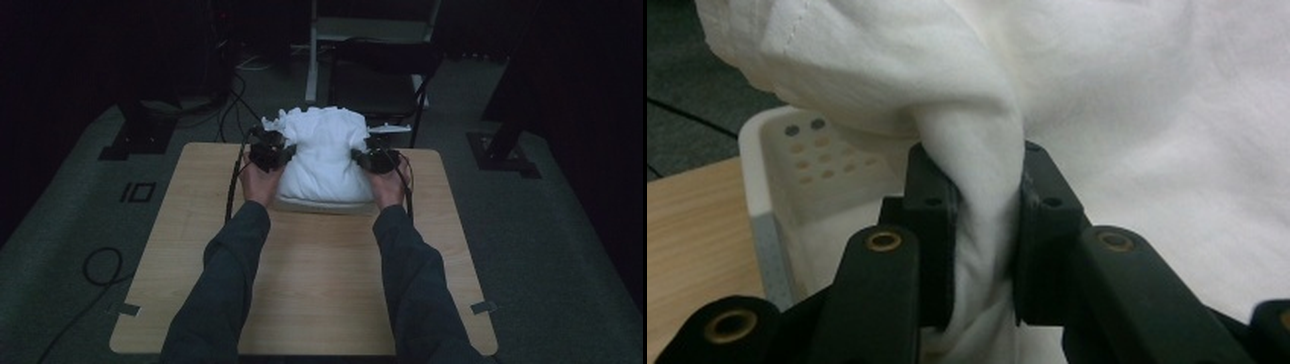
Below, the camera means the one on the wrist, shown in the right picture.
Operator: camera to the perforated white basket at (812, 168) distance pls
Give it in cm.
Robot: Maybe 26.7 centimetres.
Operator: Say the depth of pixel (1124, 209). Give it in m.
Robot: 0.130 metres or so.
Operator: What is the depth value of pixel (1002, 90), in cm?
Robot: Maybe 8.5 centimetres.
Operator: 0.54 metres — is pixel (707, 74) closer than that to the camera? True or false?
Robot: false
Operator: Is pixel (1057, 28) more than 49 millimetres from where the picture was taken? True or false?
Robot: true
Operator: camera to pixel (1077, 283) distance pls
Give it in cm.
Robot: Close to 7.3 centimetres.
